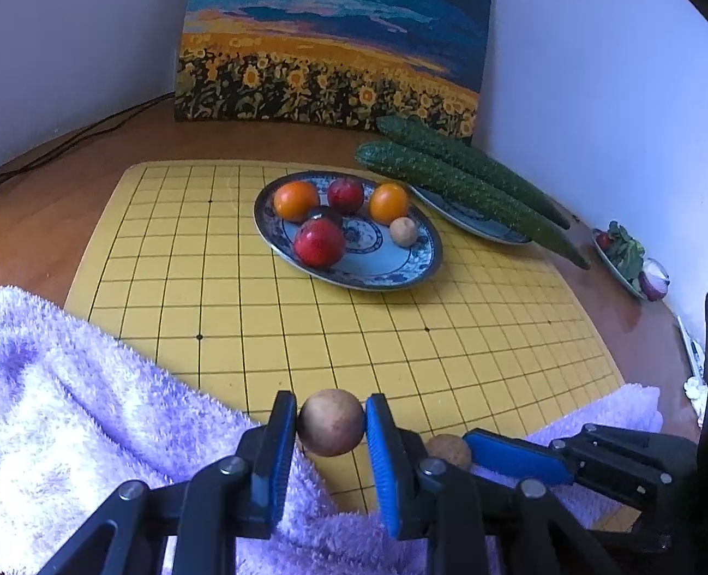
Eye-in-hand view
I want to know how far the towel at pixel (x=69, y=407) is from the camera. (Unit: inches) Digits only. 4.0
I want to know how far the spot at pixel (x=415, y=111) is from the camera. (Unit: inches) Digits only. 19.0
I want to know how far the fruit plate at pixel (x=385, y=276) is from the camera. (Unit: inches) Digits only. 9.2
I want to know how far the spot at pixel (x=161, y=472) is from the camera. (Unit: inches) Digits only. 4.1
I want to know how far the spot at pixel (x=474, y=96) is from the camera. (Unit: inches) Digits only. 19.8
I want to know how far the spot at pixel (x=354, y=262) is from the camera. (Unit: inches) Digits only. 9.3
